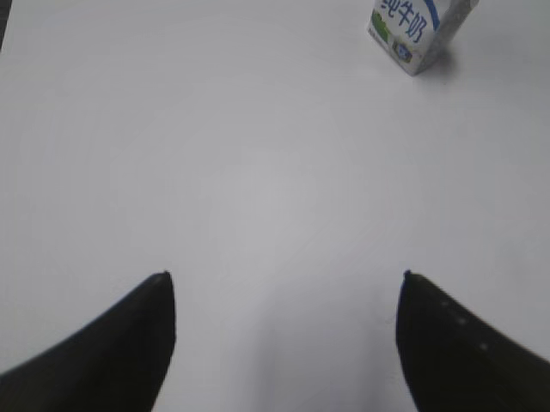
[request] Depth check: which is nearer the camera, point column 18, row 350 or point column 146, row 355? Answer in a sentence.
[reply] Between point column 146, row 355 and point column 18, row 350, the nearer to the camera turns out to be point column 146, row 355.
[request] how far point column 490, row 148 from point column 18, row 350
Answer in a sentence.
[reply] The Euclidean distance from point column 490, row 148 to point column 18, row 350 measures 41.2cm.
[request] So how far away from us is point column 490, row 148 in this picture? Answer in a sentence.
[reply] From where the picture was taken, point column 490, row 148 is about 35.7cm away.
[request] Could you estimate how far point column 531, row 170 is from the camera? Answer in a sentence.
[reply] The picture puts point column 531, row 170 at a depth of 35.0cm.
[request] Camera distance of point column 9, row 269? Answer in a sentence.
[reply] Point column 9, row 269 is at a depth of 34.7cm.
